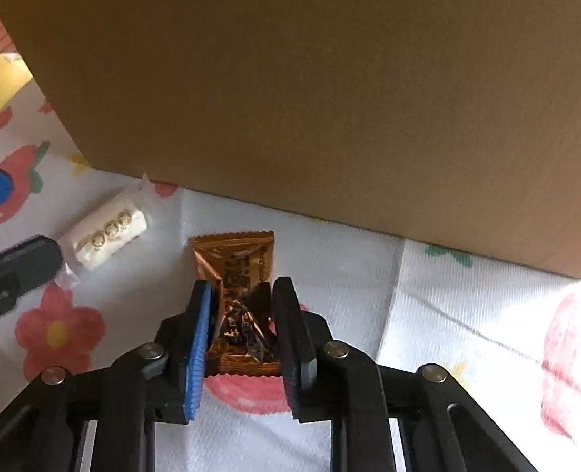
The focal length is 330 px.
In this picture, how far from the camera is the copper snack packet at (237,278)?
Depth: 12cm.
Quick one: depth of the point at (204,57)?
That's 8cm.
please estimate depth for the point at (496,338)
Looks like 11cm.
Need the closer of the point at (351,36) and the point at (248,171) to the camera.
Going with the point at (351,36).
